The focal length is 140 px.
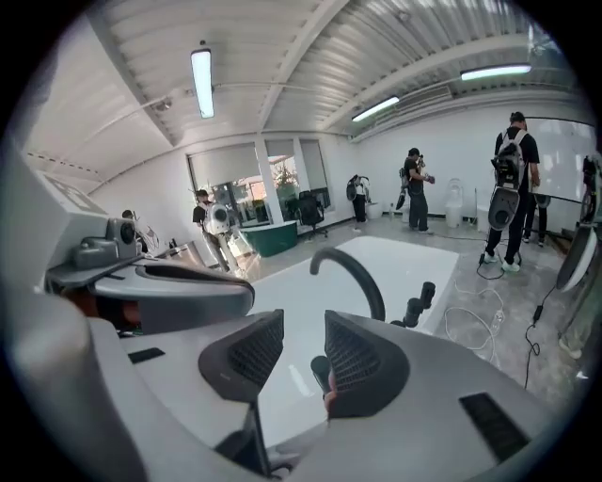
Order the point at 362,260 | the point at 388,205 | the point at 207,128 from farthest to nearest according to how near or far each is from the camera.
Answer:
the point at 388,205, the point at 207,128, the point at 362,260

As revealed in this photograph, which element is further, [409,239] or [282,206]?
[282,206]

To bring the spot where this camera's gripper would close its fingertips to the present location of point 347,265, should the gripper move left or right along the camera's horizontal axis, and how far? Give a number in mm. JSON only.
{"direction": "right", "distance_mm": 76}

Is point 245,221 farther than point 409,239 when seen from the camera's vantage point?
Yes

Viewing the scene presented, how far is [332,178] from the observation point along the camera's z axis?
385.9 centimetres

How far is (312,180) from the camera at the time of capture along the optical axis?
3.660 m

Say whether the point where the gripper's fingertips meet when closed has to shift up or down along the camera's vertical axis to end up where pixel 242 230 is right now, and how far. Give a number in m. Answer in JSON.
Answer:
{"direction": "up", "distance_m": 0.286}

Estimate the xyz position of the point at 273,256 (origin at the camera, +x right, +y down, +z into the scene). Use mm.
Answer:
(-617, 290, 2822)

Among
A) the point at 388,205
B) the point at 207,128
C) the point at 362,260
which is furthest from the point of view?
the point at 388,205

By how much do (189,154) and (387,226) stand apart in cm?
468.6

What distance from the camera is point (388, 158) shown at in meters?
3.288

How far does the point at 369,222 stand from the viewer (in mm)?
3677

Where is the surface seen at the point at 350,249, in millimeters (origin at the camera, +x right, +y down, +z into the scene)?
(367, 53, 1083)

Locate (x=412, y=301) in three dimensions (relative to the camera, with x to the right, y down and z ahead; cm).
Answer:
(30.3, 16.6, 32.1)

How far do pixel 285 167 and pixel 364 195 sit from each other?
223.5cm

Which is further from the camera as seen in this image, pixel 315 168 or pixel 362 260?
pixel 315 168

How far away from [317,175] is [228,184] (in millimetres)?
2317

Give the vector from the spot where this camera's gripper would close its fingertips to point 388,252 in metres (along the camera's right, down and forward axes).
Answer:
(0.626, 0.023, 0.831)

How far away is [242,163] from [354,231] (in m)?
2.999

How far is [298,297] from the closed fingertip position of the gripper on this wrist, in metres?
0.783

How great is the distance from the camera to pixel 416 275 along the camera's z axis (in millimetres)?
747

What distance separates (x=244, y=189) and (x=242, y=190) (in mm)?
48

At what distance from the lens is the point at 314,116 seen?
2622 mm

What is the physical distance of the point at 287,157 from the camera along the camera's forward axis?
3213 mm

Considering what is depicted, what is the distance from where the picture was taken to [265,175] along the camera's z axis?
306.3 centimetres

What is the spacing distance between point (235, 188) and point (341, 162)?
10.181 feet

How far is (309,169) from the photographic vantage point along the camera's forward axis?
356.2cm
